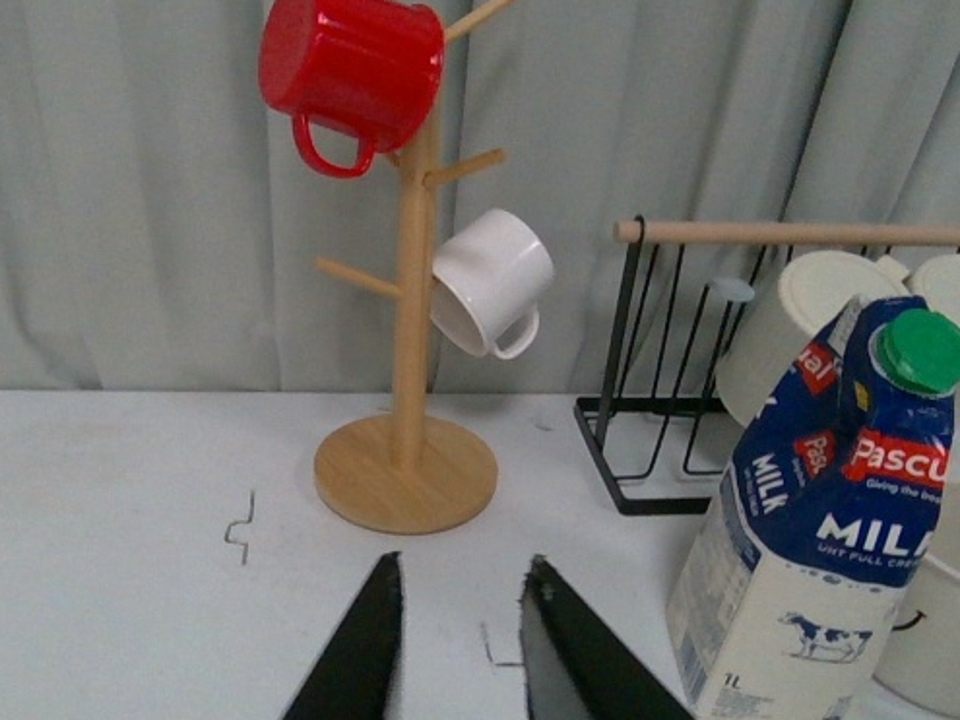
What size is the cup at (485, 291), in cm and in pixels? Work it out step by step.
True size ≈ 9.0 cm
Opposite edges: (469, 352), (508, 214)
Apparent size = sqrt((508 - 469)^2 + (352 - 214)^2) = 143 px
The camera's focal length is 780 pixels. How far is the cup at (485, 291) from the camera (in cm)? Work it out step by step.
Distance = focal length * true size / apparent size = 780 * 9.0 / 143 = 49.1 cm
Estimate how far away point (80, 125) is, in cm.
48.3
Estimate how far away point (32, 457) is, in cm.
55.2
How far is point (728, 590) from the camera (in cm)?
35.1
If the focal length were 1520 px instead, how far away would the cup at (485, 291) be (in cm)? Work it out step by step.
Distance = focal length * true size / apparent size = 1520 * 9.0 / 143 = 95.7 cm
